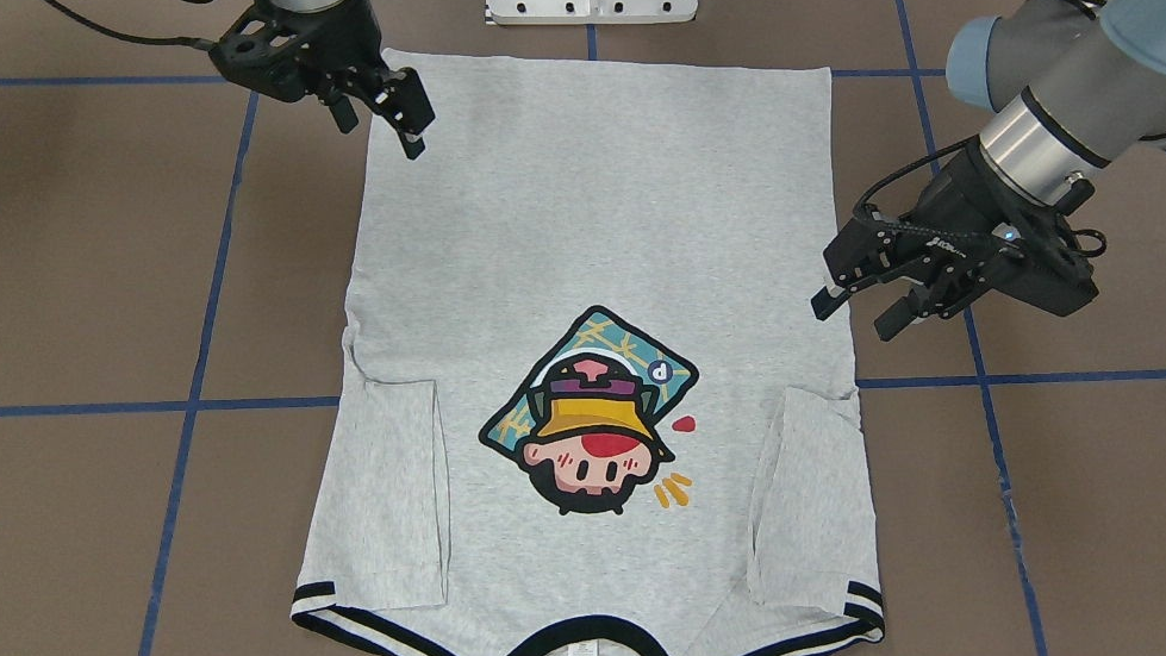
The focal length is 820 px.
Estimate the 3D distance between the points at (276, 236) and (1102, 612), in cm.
90.7
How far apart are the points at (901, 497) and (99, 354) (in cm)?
81.1
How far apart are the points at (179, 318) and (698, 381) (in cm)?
54.0
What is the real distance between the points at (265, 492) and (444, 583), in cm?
19.6
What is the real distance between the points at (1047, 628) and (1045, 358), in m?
0.271
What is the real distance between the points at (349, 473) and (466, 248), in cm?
25.9
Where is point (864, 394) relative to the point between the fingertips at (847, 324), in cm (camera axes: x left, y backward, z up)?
-5.3, -15.3, -7.9
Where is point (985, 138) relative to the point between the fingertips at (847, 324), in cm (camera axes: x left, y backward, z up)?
-6.7, 11.8, 13.4
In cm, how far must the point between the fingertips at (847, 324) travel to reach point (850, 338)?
19.1
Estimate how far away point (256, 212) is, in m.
0.899
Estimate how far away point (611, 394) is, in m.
0.831
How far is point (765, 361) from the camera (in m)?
0.850
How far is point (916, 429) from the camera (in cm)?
83.6
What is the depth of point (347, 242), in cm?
89.0
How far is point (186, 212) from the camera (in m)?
0.897
